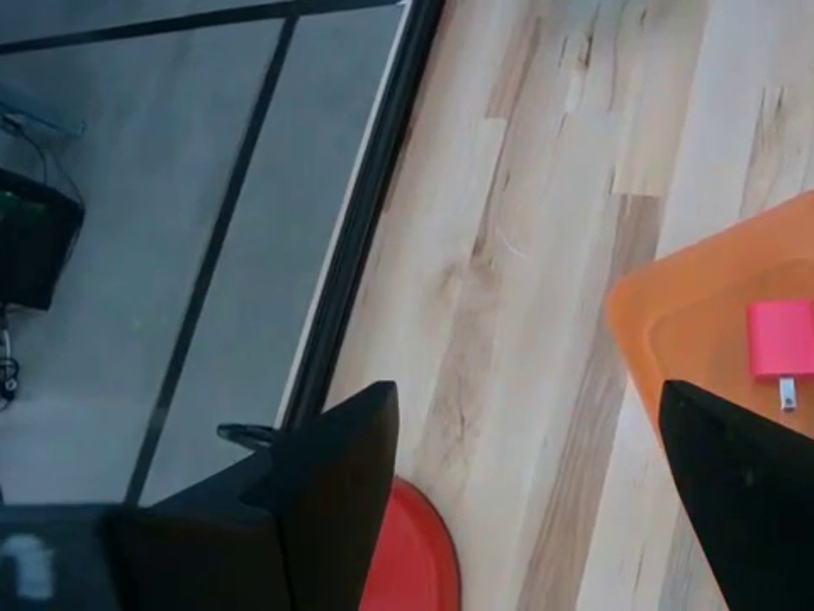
Which side of the frame, left or right, holds the pink plug? -> right
If every pixel's y were replaced by height minus y, which side would the pink plug land on, left or right? -> right
